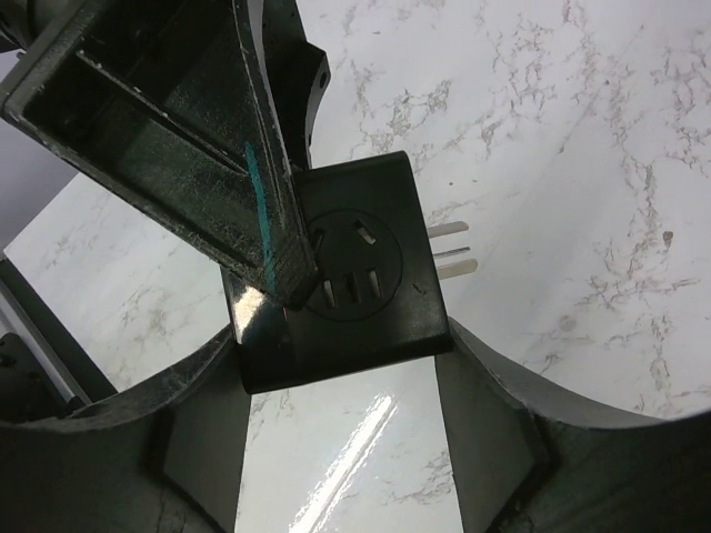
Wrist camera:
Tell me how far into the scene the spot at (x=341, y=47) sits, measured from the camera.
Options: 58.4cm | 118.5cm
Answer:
58.4cm
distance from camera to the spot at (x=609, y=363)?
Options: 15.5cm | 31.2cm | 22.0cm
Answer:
31.2cm
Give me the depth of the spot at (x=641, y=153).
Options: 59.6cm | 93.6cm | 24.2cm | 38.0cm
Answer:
38.0cm
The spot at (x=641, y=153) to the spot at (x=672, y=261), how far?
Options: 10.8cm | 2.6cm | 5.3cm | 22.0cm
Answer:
10.8cm
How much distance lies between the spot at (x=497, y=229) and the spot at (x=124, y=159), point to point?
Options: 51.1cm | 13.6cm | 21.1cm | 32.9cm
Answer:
32.9cm
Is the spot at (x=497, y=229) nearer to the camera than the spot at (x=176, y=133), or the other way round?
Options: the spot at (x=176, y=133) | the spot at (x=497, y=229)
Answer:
the spot at (x=176, y=133)
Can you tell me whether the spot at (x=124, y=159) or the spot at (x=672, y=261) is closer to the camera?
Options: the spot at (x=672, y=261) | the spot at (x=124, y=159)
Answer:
the spot at (x=124, y=159)
